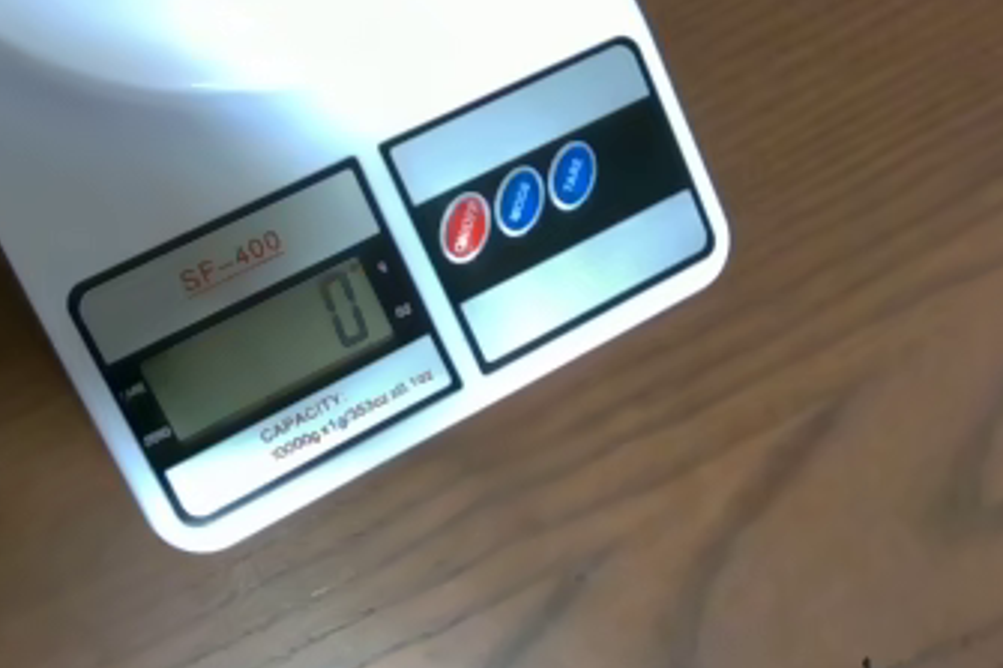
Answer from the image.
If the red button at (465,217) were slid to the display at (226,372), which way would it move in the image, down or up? Down
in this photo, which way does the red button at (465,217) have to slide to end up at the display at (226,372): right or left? Left
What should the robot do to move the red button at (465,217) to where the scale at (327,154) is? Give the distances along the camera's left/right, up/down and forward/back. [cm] Left 3.0 cm / up 1.2 cm / back 0.9 cm
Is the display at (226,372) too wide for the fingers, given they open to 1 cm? Yes
